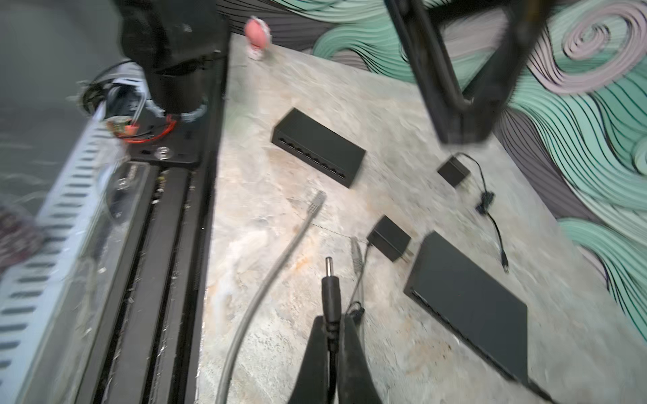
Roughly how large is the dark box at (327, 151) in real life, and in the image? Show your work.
Real span: about 13.9 cm
Edges: (278, 122), (358, 169)
Apparent span = sqrt((358 - 278)^2 + (169 - 122)^2) = 93 px
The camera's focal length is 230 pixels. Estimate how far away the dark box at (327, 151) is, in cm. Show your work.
Distance from the camera = focal length * real span / apparent span = 230 * 13.9 / 93 = 34.4 cm
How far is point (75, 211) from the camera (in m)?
0.22
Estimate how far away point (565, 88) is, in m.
0.55
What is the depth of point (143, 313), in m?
0.20
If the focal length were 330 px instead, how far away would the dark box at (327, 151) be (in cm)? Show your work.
Distance from the camera = focal length * real span / apparent span = 330 * 13.9 / 93 = 49.3 cm
